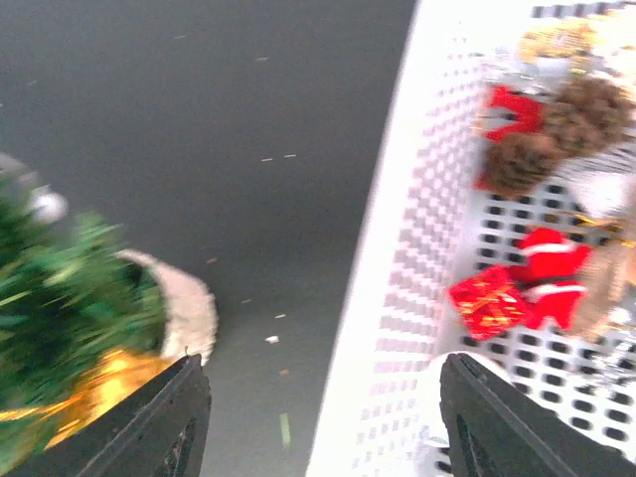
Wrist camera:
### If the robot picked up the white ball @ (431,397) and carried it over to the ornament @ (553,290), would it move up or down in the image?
Up.

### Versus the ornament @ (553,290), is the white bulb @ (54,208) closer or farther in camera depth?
Farther.

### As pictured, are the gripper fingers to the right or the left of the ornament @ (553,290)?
Left.

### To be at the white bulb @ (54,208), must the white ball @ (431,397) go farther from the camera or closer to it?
Farther.

